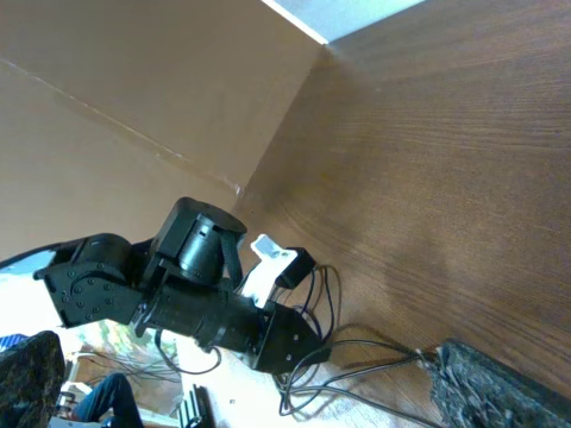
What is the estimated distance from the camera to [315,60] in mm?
951

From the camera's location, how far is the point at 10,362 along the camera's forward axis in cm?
7.1

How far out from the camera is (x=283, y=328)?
373mm

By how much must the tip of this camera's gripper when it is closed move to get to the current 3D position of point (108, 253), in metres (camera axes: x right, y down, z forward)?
(-0.144, 0.000, 0.227)

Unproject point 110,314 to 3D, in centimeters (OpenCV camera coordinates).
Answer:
(-14.8, 8.5, 31.3)

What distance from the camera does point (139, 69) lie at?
81.6 centimetres

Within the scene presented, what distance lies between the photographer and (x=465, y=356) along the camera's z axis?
8.6 cm

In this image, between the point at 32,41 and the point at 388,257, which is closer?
the point at 388,257

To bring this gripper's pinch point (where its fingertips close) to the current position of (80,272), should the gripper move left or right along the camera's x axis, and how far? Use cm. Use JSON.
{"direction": "left", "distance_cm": 15.9}

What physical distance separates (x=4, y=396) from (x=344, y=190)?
52.6 cm

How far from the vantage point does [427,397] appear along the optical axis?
0.319 meters

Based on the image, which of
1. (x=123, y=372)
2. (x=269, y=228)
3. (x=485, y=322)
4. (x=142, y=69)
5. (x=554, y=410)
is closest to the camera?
(x=554, y=410)

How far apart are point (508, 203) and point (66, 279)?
37.2 centimetres

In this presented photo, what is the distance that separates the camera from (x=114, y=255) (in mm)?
325

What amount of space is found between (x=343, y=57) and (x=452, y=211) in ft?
1.774

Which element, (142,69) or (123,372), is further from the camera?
(123,372)

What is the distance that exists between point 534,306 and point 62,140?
2.813ft

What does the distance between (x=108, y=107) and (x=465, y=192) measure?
73.3 centimetres

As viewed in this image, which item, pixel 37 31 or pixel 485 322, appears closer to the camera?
pixel 485 322

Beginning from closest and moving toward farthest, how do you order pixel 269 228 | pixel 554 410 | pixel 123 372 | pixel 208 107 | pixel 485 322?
pixel 554 410 < pixel 485 322 < pixel 269 228 < pixel 208 107 < pixel 123 372

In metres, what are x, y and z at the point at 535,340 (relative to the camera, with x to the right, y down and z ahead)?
(0.169, 0.086, 0.275)

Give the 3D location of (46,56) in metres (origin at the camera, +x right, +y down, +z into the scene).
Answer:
(-0.490, -0.325, 0.749)

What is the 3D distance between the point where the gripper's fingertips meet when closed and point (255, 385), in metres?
0.480

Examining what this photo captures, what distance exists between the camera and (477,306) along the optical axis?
1.051 ft

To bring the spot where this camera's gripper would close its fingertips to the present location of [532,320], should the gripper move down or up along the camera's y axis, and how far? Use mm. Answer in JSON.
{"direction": "down", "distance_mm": 40}

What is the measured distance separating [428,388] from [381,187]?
249mm

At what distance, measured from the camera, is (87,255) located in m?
0.314
